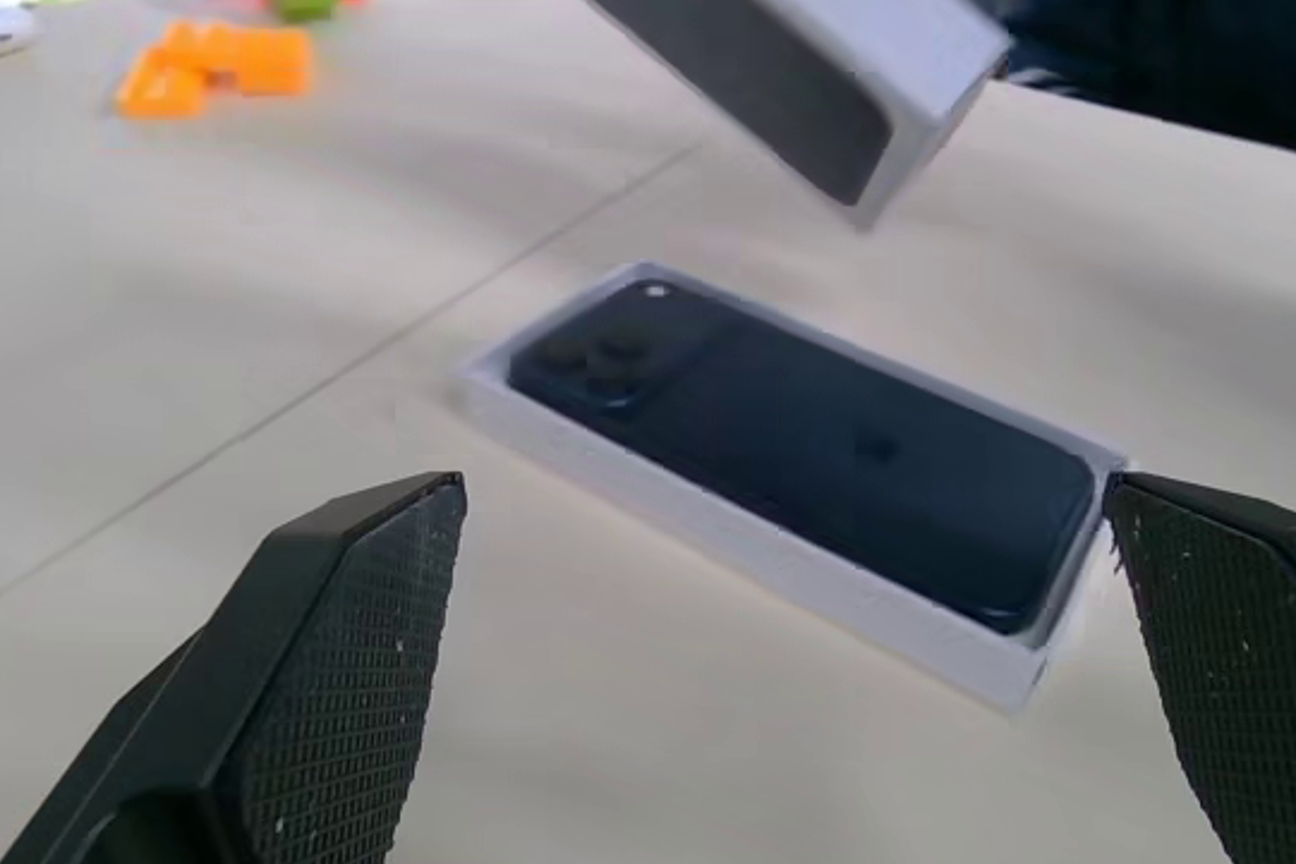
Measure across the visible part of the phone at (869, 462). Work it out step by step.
True span: about 15.4 cm
Edge pixels: (568, 320), (1066, 556)
Span in the image = sqrt((1066 - 568)^2 + (556 - 320)^2) = 551 px
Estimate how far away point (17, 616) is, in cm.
20.9
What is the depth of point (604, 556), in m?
0.239
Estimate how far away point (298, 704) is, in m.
0.064
